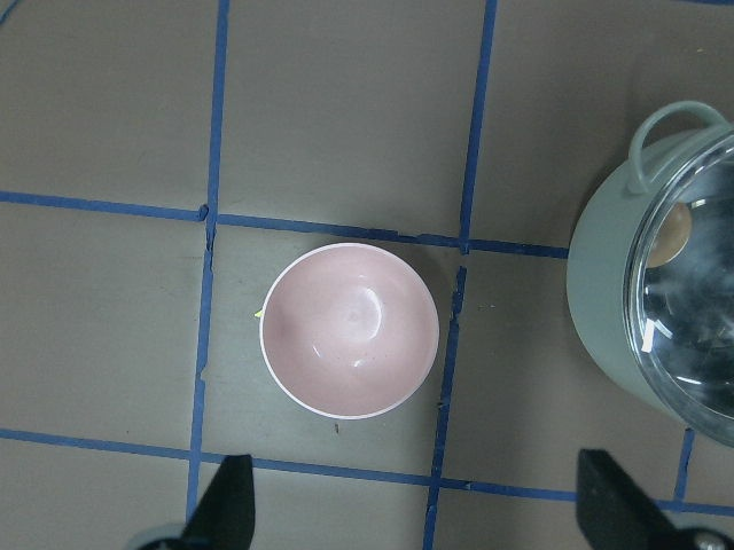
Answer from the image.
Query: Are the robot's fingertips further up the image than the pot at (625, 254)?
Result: No.
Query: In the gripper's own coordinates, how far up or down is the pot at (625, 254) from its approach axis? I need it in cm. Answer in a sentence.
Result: The up/down move of the end effector in its own frame that lines it up with the pot at (625, 254) is 5.0 centimetres up.
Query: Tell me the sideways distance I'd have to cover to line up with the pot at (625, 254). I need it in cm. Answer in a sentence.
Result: To be in line with the pot at (625, 254), the fingertips should slide 17.0 centimetres to the right.
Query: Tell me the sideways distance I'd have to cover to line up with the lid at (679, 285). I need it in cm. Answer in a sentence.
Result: To be in line with the lid at (679, 285), the fingertips should slide 25.5 centimetres to the right.
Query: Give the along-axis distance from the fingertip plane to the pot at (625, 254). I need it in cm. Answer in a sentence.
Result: Moving straight along its axis, the tool tip reaches the level of the pot at (625, 254) after 22.5 centimetres.
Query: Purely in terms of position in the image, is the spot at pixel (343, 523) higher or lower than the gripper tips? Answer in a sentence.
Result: In the image, the spot at pixel (343, 523) appears lower than the gripper tips.
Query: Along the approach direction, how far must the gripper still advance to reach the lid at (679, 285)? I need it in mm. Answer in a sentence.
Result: Along the tool axis, the lid at (679, 285) sits beyond the tool tip by 300 millimetres.
